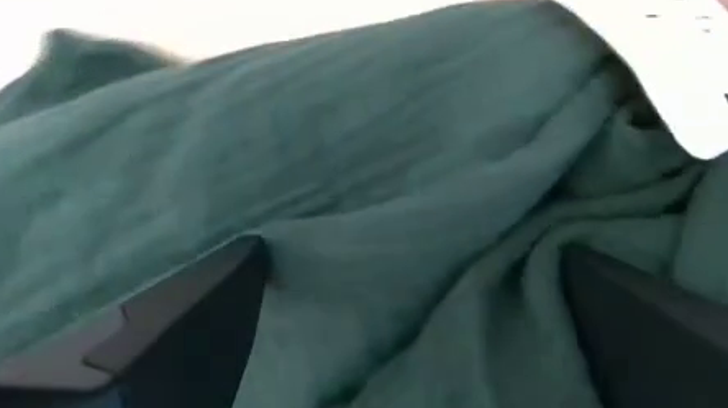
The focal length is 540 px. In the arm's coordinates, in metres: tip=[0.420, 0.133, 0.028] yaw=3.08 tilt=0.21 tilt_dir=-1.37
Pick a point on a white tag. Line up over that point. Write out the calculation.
White tag: pixel (671, 31)
Going straight down, the gripper lands at: (418, 269)
Error right in the picture ≈ 0.046 m
Error up in the picture ≈ 0.047 m
Picture right, in the arm's axes = (cos(yaw), sin(yaw)) = (cos(3.08), sin(3.08)) = (-0.998, 0.062)
Picture up, in the arm's axes = (-sin(yaw), cos(yaw)) = (-0.062, -0.998)
Move = error right × picture right + error up × picture up = 0.046 × (-0.998, 0.062) + 0.047 × (-0.062, -0.998) = (-0.049, -0.044) m
New position = tip + move = (0.420, 0.133) + (-0.049, -0.044) = (0.371, 0.089) m
Length of the move = √((-0.049)² + (-0.044)²) = 0.066 m
Lined up before moving (within 0.02 m)? 0.066 ≥ 0.02, so no
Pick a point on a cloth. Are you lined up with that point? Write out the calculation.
Cloth: pixel (430, 145)
Going straight down, the gripper lands at: (418, 269)
Error right in the picture ≈ 0.002 m
Error up in the picture ≈ 0.026 m
Picture right, in the arm's axes = (cos(yaw), sin(yaw)) = (cos(3.08), sin(3.08)) = (-0.998, 0.062)
Picture up, in the arm's axes = (-sin(yaw), cos(yaw)) = (-0.062, -0.998)
Move = error right × picture right + error up × picture up = 0.002 × (-0.998, 0.062) + 0.026 × (-0.062, -0.998) = (-0.004, -0.026) m
New position = tip + move = (0.420, 0.133) + (-0.004, -0.026) = (0.416, 0.107) m
Length of the move = √((-0.004)² + (-0.026)²) = 0.026 m
Lined up (within 0.02 m)? 0.026 ≥ 0.02, so no
